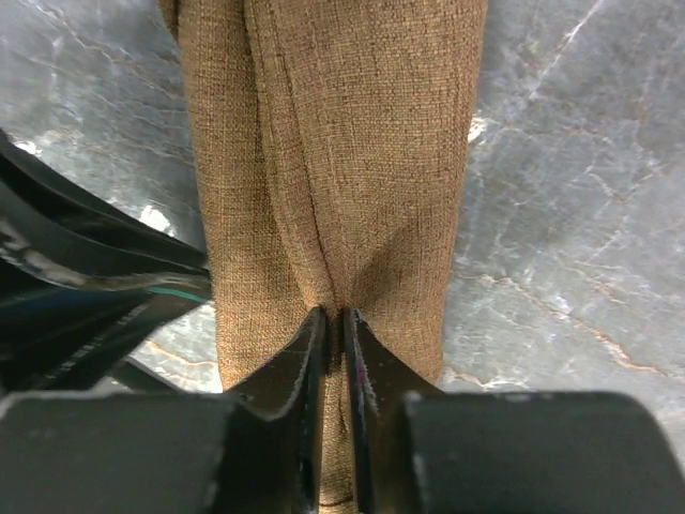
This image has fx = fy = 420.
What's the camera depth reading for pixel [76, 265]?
About 9.2 centimeters.
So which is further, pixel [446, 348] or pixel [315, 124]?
Pixel [446, 348].
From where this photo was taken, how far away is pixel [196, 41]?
About 11.7 centimeters.
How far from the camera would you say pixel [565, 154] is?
About 13.3 centimeters.
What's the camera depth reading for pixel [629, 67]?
About 11.9 centimeters.
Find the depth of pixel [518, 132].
About 13.2 centimeters.
